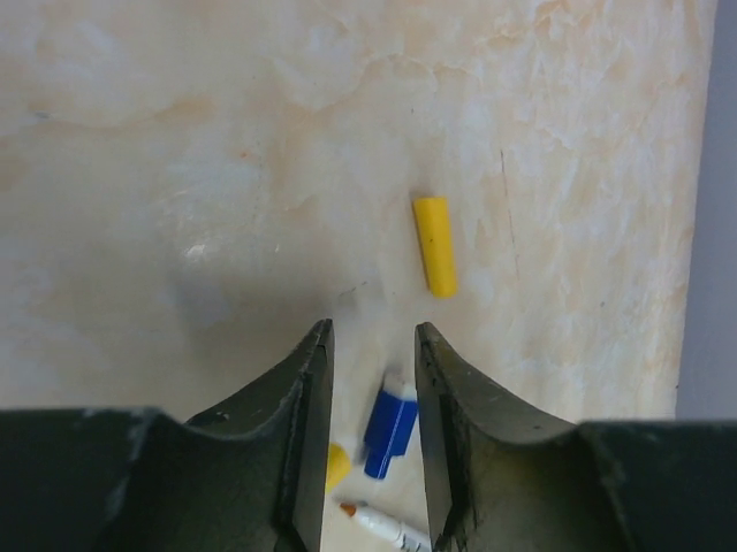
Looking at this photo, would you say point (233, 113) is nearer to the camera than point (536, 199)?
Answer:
Yes
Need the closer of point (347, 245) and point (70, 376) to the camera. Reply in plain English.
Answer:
Point (70, 376) is closer.
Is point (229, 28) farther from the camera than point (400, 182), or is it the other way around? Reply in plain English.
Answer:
Point (400, 182), it's more distant.
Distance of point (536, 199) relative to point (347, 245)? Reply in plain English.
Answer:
Straight line: 11.8 centimetres.
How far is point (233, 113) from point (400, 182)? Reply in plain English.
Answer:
My estimate is 6.6 centimetres.
